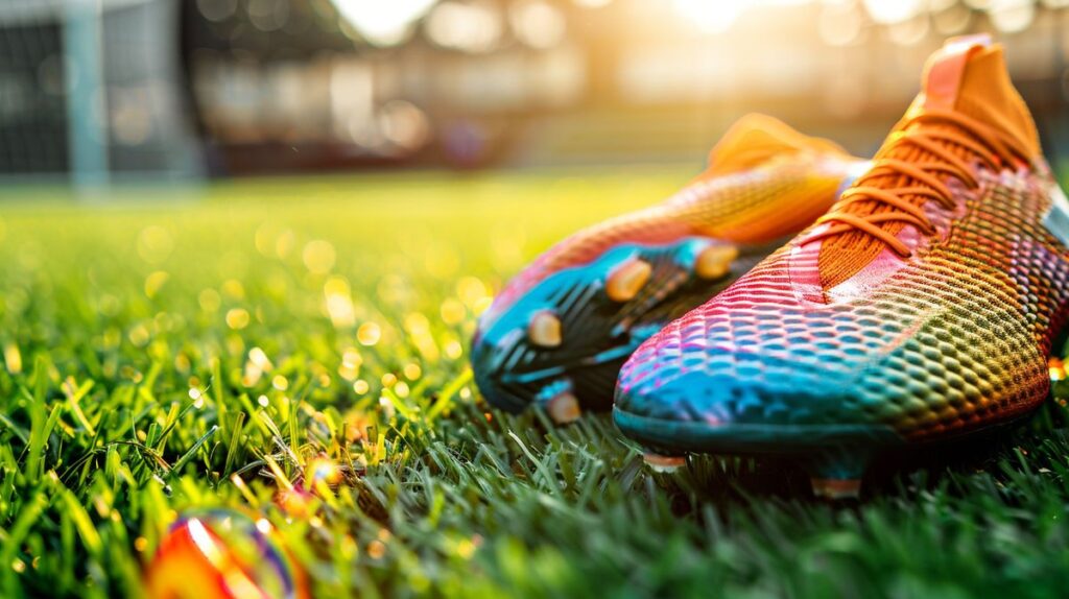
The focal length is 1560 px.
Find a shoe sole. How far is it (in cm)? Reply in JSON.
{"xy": [786, 441], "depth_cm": 58.8}
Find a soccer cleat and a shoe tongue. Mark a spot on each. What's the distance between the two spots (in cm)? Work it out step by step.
Soccer cleat: pixel (648, 269), depth ≈ 76.5 cm
Shoe tongue: pixel (942, 89), depth ≈ 74.3 cm
Difference in the image plane ≈ 16.3 cm
Depth difference = 76.5 - 74.3 = 2.2 cm
Total distance = sqrt(difference in the image plane^2 + depth difference^2) = sqrt(16.3^2 + 2.2^2) = 16.4 cm
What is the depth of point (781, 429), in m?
0.588
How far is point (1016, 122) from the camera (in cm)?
76.2
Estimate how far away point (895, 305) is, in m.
0.635
